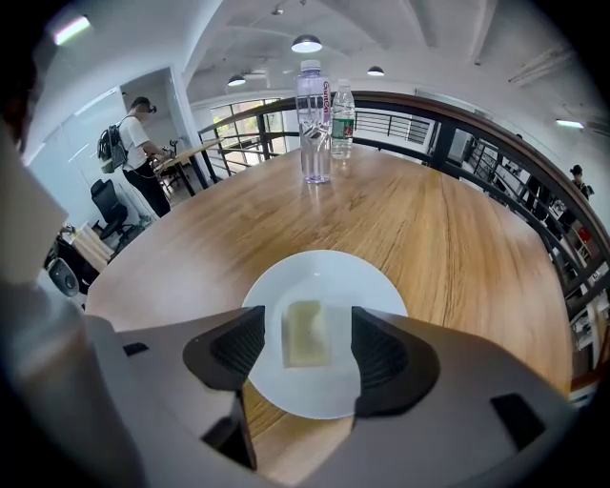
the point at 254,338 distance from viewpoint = 77 mm
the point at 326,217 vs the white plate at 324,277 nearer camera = the white plate at 324,277
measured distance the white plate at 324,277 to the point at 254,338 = 85 mm
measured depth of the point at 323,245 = 177 mm
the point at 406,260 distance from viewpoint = 151 mm
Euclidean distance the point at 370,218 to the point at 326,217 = 66 mm
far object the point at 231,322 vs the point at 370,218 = the point at 370,218
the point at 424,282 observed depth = 130 mm
